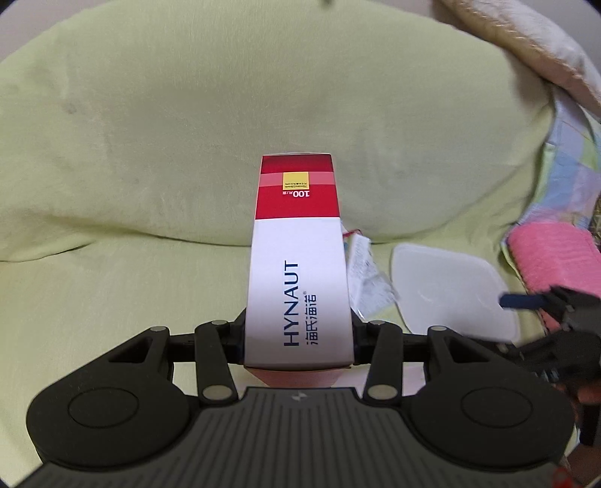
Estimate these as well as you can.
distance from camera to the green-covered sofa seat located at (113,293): 0.403m
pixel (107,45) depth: 0.250m
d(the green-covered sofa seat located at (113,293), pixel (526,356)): 0.546m
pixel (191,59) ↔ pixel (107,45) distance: 0.144m
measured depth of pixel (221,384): 0.064m
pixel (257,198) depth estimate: 0.148m
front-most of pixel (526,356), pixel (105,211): pixel (526,356)
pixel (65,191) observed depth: 0.373m
